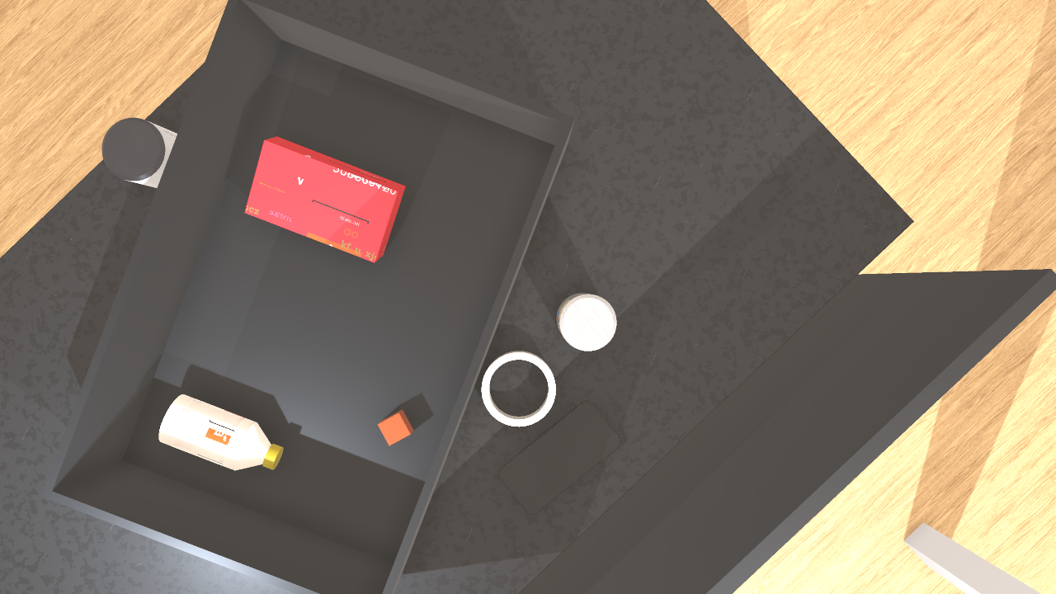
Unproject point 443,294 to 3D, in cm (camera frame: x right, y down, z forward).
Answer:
(-10.9, -0.4, 112.8)

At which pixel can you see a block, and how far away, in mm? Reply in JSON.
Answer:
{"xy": [395, 427], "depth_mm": 1100}

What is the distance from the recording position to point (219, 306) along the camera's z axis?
1.128 metres

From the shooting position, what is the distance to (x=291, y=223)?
1.086 m

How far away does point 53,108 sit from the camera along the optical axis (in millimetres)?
2073

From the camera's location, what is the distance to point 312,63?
1.123 m

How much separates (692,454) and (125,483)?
2.733ft

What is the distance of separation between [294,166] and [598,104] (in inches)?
15.35

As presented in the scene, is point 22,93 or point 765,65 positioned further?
point 22,93

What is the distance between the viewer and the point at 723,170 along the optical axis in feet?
3.702

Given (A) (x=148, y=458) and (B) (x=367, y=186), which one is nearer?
(B) (x=367, y=186)

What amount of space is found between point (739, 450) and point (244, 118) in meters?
0.811

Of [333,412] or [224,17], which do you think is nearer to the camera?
[224,17]

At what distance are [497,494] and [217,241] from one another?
0.488m

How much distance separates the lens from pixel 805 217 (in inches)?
44.46

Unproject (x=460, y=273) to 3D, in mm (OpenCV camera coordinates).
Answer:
(-87, -30, 1127)

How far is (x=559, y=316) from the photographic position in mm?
1032

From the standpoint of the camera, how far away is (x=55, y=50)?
207.1 cm
